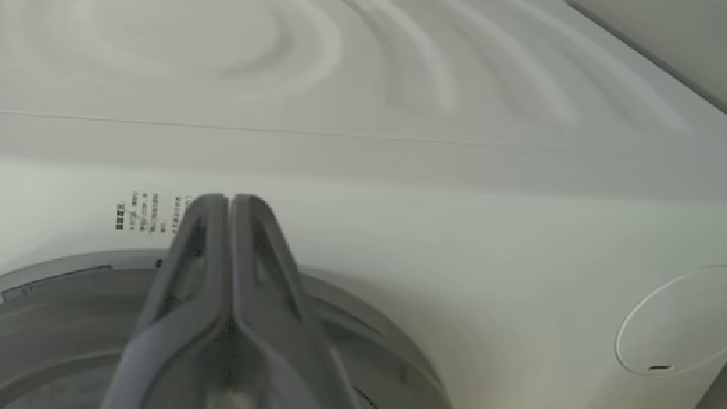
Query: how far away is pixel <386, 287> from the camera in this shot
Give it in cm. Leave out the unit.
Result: 45.0
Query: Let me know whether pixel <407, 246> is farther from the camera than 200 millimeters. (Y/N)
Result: Y
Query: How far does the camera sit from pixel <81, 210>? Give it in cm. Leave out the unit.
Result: 37.2
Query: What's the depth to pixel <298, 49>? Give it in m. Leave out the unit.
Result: 0.512
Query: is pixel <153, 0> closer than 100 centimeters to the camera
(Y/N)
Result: Y
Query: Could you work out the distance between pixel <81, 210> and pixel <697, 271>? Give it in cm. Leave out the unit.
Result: 38.9
